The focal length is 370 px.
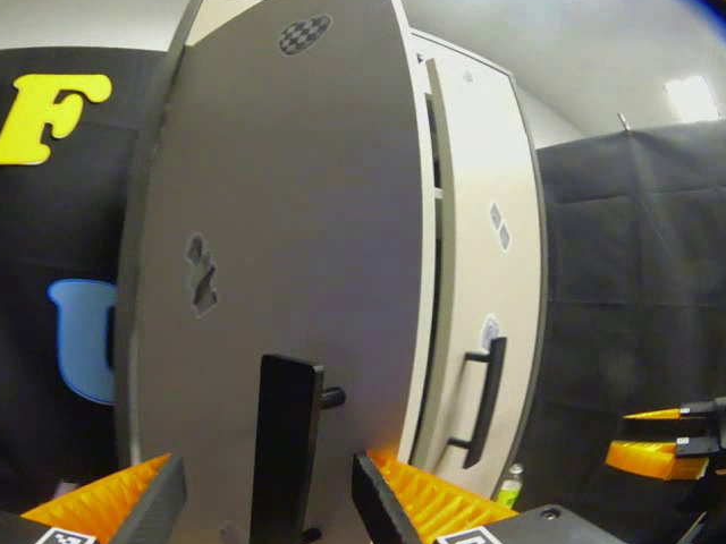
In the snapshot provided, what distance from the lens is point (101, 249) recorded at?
2.293ft

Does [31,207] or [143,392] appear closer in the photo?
[143,392]

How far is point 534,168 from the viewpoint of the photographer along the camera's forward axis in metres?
0.511

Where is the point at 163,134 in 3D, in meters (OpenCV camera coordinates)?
(-0.205, -0.177, 0.325)

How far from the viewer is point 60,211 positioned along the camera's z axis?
63.4 centimetres

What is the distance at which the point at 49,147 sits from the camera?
608mm

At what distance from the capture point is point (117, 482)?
8.6 centimetres

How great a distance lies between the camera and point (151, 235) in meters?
0.304

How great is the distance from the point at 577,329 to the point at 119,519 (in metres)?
1.428

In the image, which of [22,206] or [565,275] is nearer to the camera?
[22,206]

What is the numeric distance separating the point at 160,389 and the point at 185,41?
1.560ft

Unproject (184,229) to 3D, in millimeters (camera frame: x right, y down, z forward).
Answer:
(-145, -42, 271)

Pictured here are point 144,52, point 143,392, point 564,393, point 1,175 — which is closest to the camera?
point 143,392

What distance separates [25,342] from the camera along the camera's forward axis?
0.550 metres

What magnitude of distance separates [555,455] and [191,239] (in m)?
1.438

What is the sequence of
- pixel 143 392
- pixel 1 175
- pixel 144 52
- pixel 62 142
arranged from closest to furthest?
pixel 143 392
pixel 1 175
pixel 62 142
pixel 144 52

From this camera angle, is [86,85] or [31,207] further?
[86,85]

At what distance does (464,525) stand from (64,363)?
91.3 centimetres

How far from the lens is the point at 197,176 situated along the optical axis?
0.271 metres

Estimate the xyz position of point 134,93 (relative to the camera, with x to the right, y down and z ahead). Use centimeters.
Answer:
(-60.3, -60.3, 76.4)

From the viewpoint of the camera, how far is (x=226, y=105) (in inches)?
10.41

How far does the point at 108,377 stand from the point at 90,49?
3.671 ft

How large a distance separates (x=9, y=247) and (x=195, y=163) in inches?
27.98
